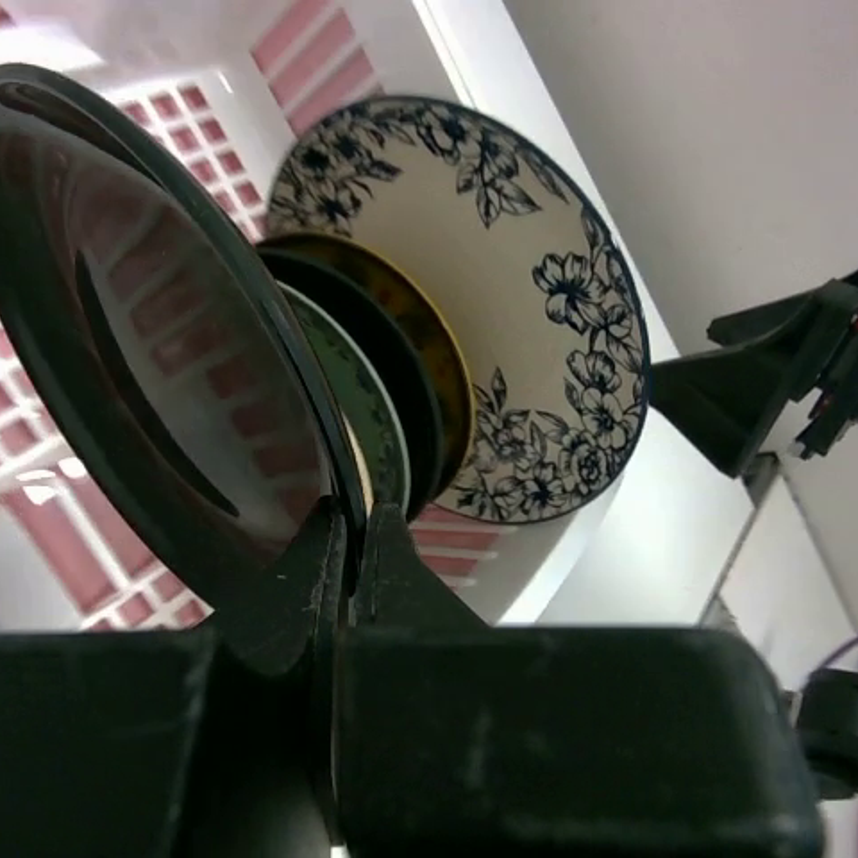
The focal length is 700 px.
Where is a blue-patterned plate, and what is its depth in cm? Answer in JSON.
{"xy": [413, 177], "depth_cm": 31.3}
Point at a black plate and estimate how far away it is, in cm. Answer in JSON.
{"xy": [326, 286], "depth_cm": 28.6}
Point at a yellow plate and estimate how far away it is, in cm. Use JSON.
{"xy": [388, 286], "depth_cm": 29.8}
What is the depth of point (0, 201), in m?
0.169
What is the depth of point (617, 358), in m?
0.291
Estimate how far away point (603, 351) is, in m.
0.298
